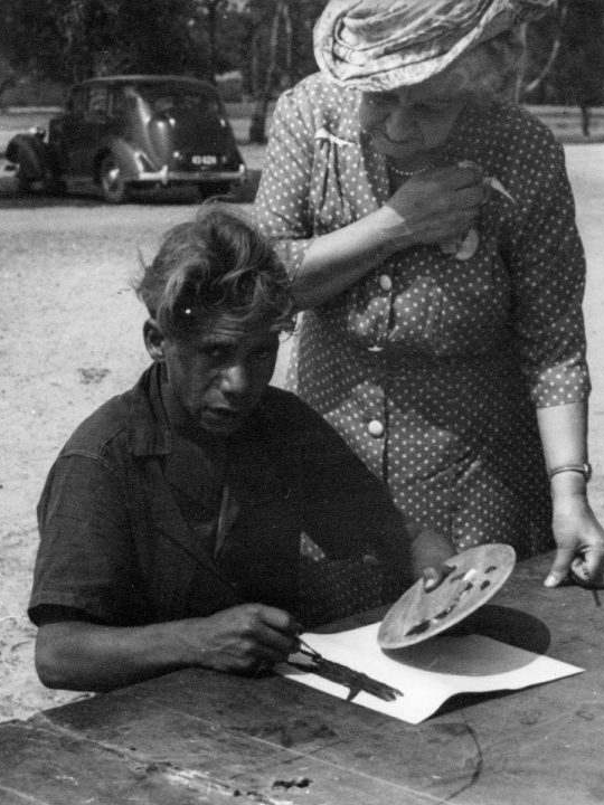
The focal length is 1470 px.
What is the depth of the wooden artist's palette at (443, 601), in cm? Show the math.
Edges: (377, 645), (514, 550)
Actual size ≈ 22.3 cm
Apparent size = √((514 - 377)² + (645 - 550)²) = 167 px
Depth = focal length × actual size / apparent size = 1470 × 22.3 / 167 = 196.3 cm
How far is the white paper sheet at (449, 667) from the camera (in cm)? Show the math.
Edges: (305, 644), (583, 671)
Actual size ≈ 36.2 cm
Apparent size = √((583 - 305)² + (671 - 644)²) = 279 px
Depth = focal length × actual size / apparent size = 1470 × 36.2 / 279 = 190.7 cm
